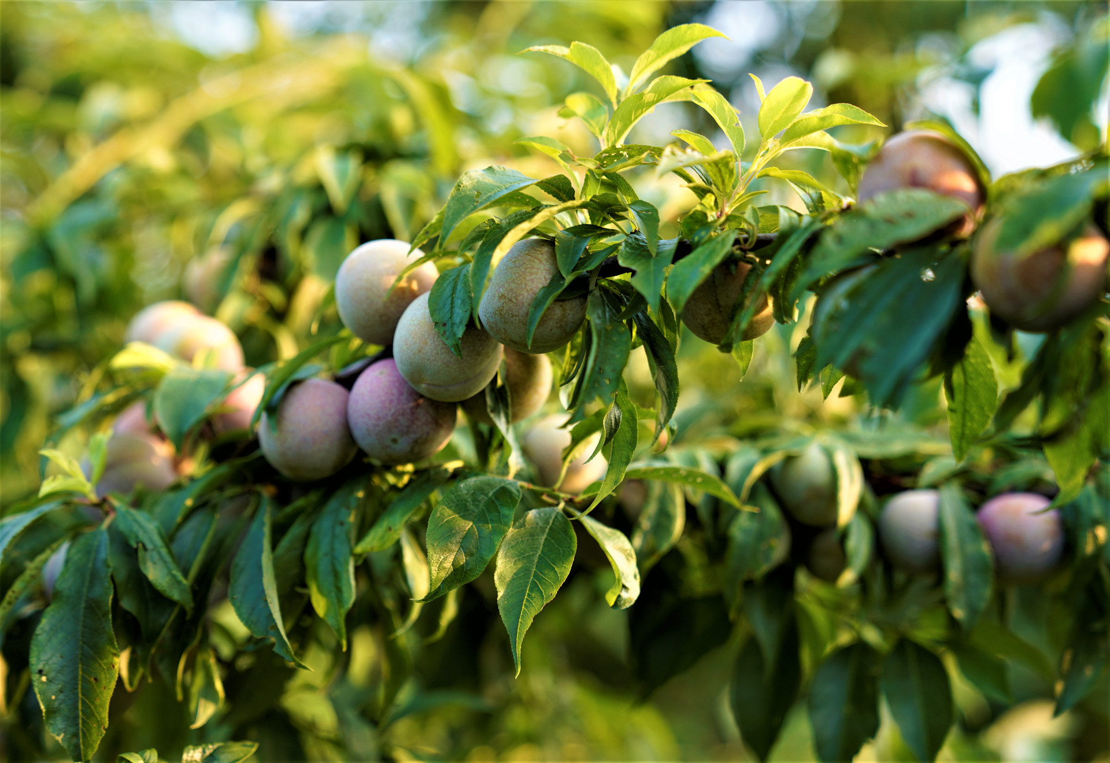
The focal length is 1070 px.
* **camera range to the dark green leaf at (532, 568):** 42.4 cm.
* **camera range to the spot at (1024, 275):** 34.8 cm.
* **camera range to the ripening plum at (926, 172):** 37.8 cm.
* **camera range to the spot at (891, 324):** 35.7 cm.
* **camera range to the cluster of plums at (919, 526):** 56.3 cm.
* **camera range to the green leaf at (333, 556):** 47.0 cm.
